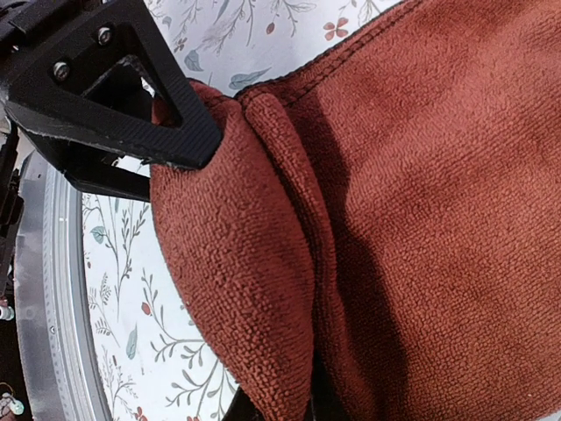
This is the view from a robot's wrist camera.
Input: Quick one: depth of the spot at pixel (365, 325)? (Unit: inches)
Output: 3.4 inches
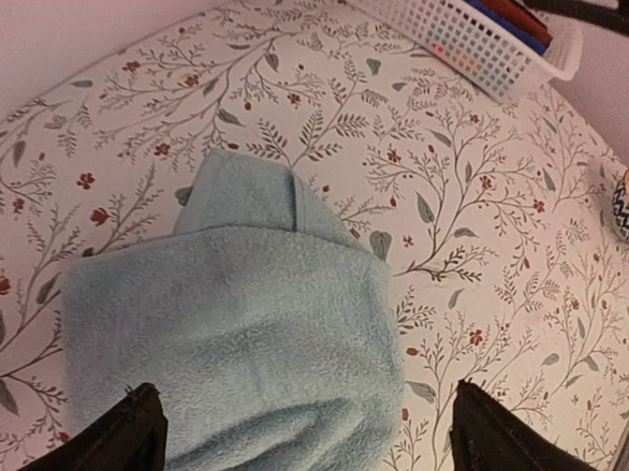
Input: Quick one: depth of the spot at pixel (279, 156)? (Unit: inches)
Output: 12.4 inches
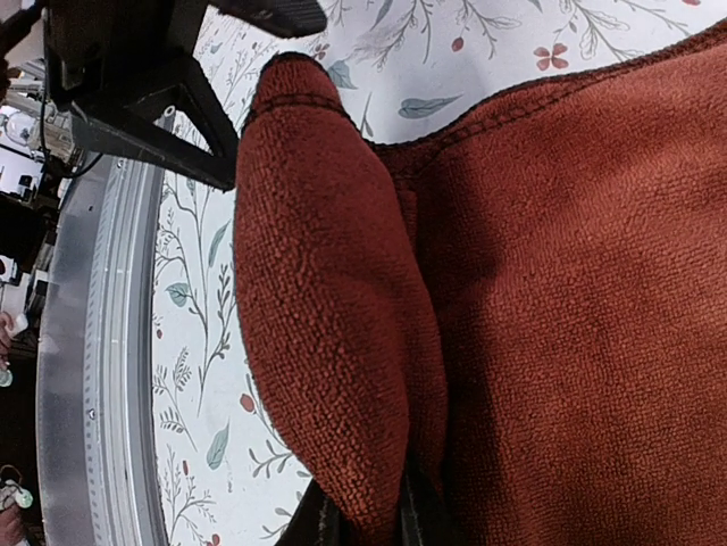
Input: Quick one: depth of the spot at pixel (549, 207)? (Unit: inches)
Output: 3.7 inches
